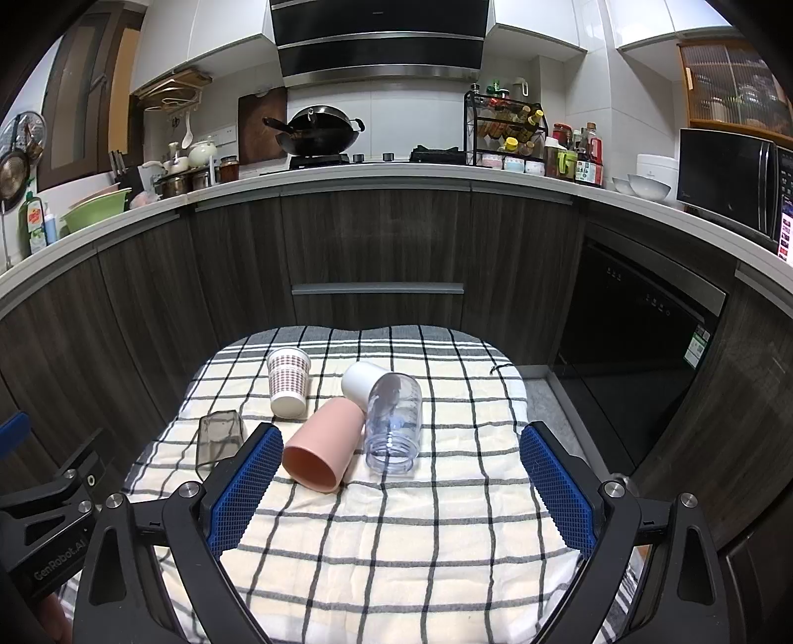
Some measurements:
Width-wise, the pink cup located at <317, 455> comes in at 6.7 centimetres.
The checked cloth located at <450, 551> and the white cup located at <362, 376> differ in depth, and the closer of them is the checked cloth.
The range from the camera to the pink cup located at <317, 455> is 28.9 centimetres.
